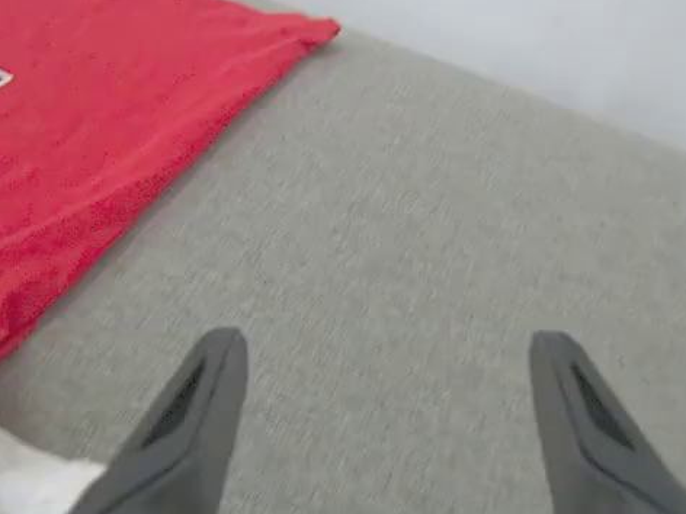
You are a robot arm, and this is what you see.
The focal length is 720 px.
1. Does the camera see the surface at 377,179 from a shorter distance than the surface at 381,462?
no
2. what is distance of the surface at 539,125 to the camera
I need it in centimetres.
about 39.1 cm
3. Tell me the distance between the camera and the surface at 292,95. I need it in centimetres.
about 35.5 cm
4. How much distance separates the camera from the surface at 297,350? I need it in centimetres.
about 24.8 cm
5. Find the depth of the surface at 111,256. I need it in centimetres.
about 26.2 cm
